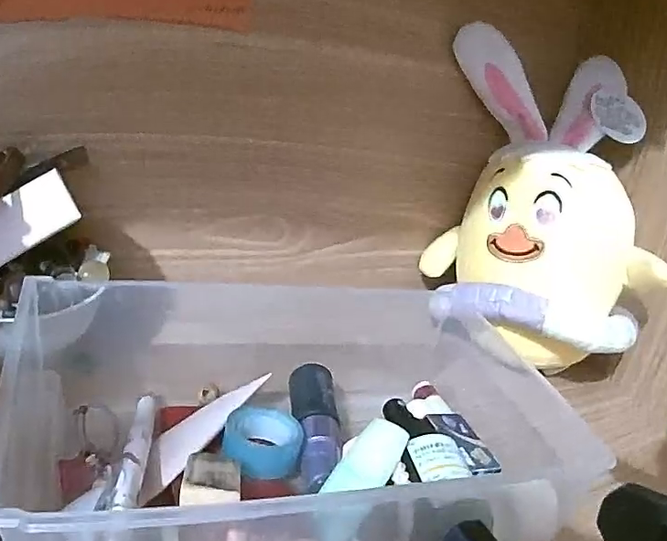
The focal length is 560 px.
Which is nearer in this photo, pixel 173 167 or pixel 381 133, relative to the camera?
pixel 173 167

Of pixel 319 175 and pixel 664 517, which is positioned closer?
pixel 664 517

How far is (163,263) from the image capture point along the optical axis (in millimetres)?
408

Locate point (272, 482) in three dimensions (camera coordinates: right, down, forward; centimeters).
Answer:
(-2.8, 10.1, 25.4)

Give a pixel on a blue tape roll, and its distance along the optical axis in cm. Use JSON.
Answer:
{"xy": [263, 440], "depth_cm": 28.0}

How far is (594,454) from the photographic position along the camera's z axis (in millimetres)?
235

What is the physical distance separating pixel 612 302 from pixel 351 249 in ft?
0.723

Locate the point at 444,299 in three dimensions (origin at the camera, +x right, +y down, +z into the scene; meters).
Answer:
(0.072, 0.017, 0.360)

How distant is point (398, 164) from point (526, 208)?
0.378 feet

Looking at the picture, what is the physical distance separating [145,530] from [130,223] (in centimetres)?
27.9

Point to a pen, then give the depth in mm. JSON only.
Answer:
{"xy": [134, 449], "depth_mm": 229}

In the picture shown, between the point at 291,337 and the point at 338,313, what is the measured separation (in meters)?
0.032

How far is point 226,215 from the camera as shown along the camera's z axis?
0.418 m

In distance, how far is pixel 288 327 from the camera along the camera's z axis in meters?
0.324

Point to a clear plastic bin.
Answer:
[516,365]

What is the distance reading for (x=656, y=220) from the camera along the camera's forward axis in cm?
42.8

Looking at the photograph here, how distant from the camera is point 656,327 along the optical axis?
1.407ft

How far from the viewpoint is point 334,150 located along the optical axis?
0.436 m

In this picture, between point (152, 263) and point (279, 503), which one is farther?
point (152, 263)

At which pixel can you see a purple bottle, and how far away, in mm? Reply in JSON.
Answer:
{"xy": [320, 421], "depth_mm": 286}

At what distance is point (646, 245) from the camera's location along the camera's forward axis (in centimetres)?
43.9
